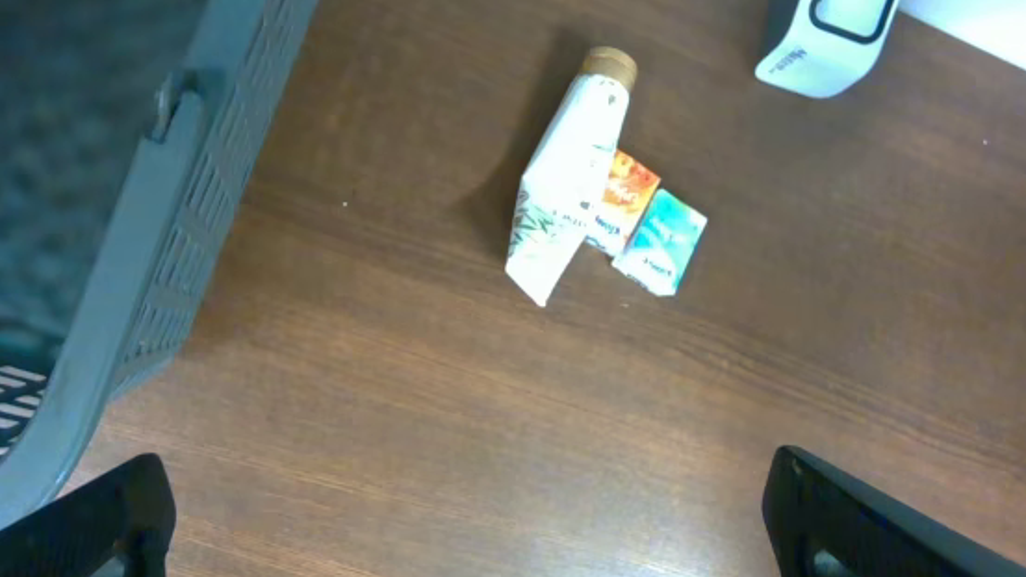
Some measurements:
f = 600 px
The teal packet is roughly 5.2 cm across.
Lengthwise, the teal packet comes in at around 7.7 cm.
